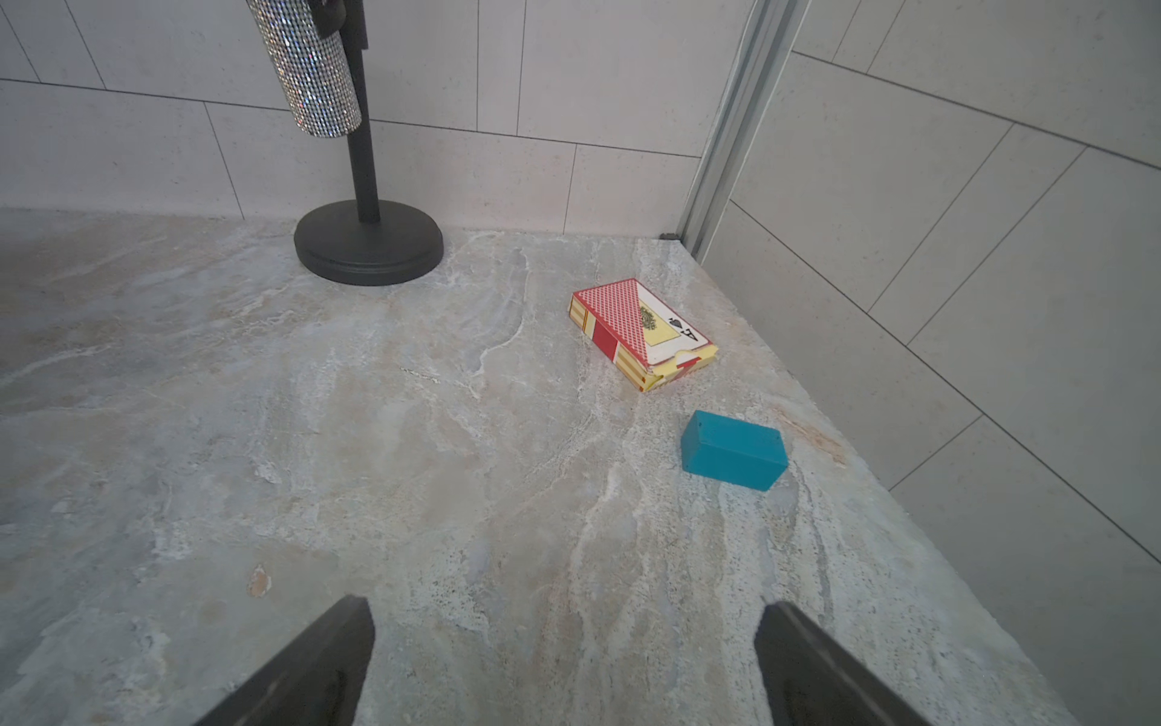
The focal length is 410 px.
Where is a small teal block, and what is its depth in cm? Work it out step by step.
Location: (733, 449)
Opposite edges: (727, 482), (742, 421)
Apparent span = √((742 − 727)² + (482 − 421)²) = 63 px
Physical span ≈ 3.6 cm
Depth = focal length × physical span / apparent span = 410 × 3.6 / 63 = 23.4 cm
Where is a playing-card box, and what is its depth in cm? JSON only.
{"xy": [641, 333], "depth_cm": 30.9}
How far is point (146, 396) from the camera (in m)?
0.223
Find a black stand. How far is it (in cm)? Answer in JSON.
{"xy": [367, 241], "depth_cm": 33.9}
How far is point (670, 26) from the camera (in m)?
0.373
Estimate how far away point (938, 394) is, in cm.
27.2
